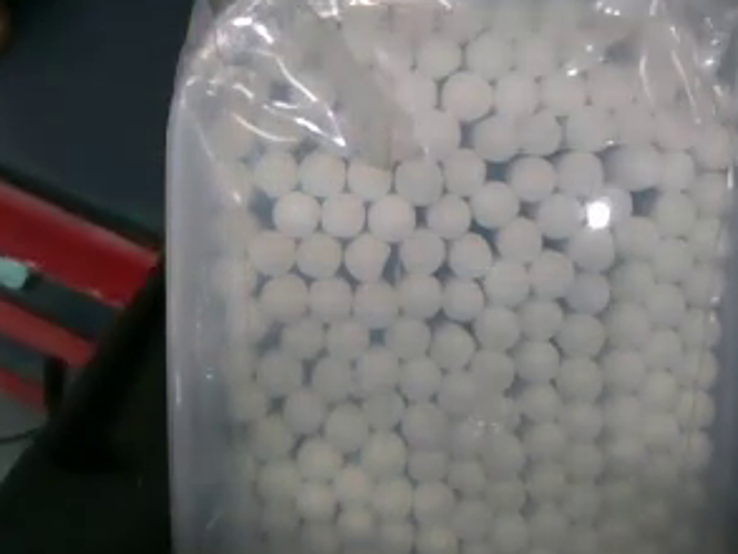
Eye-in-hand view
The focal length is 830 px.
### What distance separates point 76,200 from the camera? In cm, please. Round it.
~34 cm

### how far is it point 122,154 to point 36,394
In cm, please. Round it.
~89 cm

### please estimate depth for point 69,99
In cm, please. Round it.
~35 cm

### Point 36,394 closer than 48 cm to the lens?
No

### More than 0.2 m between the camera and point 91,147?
Yes

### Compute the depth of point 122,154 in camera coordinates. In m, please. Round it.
~0.34 m

